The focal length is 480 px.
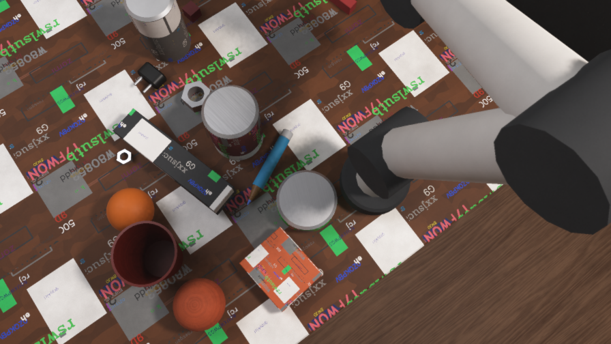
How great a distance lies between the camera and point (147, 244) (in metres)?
0.664

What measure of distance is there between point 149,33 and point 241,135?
0.203m

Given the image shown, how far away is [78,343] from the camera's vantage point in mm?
643

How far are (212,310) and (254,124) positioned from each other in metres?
0.239

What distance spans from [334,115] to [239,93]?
17.3cm

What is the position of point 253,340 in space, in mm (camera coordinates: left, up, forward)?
(71, -228, 651)

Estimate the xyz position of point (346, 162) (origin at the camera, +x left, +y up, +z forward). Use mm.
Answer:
(-58, 14, 683)

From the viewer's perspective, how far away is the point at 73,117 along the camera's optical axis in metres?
0.721

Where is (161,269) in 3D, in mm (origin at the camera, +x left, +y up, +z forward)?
(200, -136, 666)

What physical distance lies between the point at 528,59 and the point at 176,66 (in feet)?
1.848

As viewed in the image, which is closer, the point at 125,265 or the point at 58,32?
the point at 125,265

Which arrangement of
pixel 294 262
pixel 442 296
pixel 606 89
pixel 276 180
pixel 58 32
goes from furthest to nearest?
1. pixel 442 296
2. pixel 58 32
3. pixel 276 180
4. pixel 294 262
5. pixel 606 89

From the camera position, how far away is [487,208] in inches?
55.10

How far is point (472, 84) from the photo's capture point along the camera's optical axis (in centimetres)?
75.5

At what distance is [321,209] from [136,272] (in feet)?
0.845

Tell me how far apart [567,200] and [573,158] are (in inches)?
1.39

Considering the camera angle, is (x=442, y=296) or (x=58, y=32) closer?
(x=58, y=32)

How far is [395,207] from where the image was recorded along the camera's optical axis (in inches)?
26.41

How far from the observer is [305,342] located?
129.3 cm

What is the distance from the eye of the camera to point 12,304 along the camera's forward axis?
0.653m

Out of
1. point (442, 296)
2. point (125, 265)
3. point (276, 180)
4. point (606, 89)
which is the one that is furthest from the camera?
point (442, 296)

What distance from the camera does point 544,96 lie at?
28.0cm

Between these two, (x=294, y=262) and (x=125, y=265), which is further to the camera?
(x=294, y=262)
